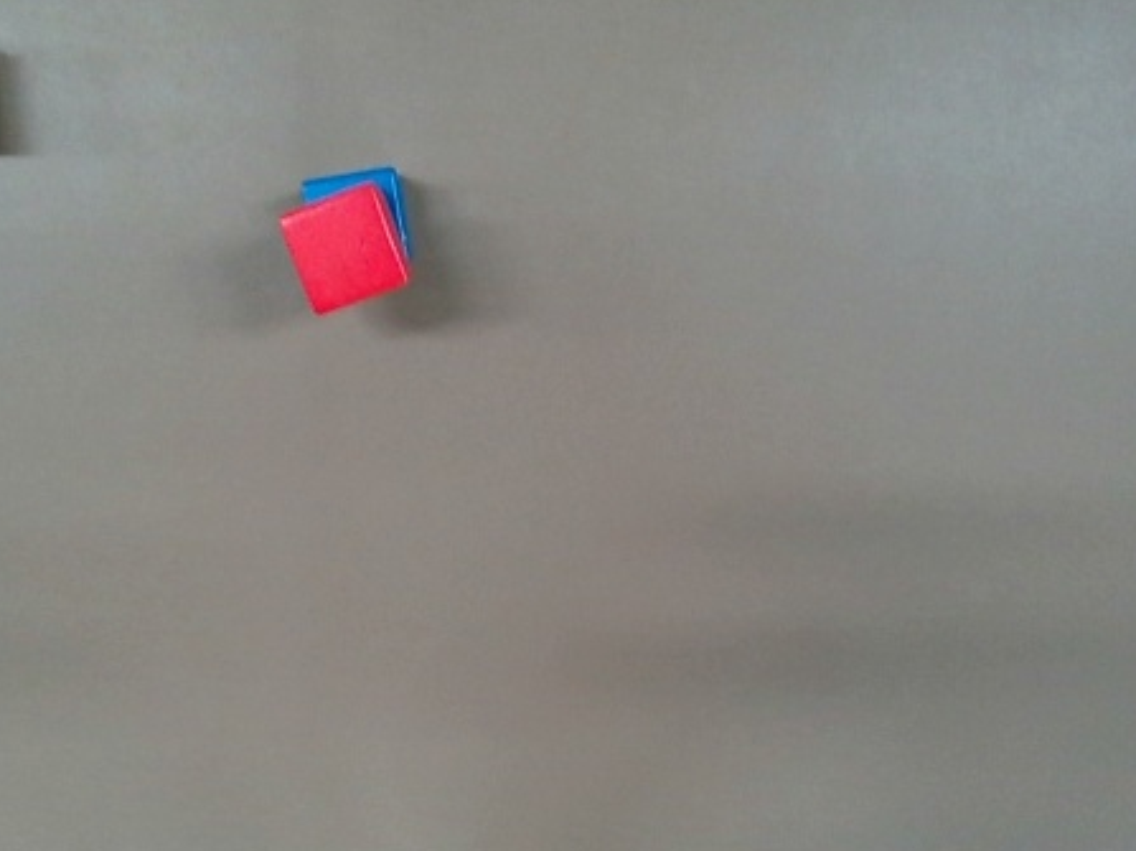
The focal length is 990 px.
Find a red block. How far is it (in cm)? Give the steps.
Position in the image: (344, 250)
Edges: (327, 199), (364, 299)
Span in pixels = sqrt((364 - 327)**2 + (299 - 199)**2) = 107 px
True span ~ 4.9 cm
Depth = focal length * true span / span in pixels = 990 * 4.9 / 107 = 45.3 cm
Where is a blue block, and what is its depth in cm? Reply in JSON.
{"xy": [326, 189], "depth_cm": 50.9}
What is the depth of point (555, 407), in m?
0.583
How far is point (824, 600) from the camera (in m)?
0.617
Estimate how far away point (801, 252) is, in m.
0.557
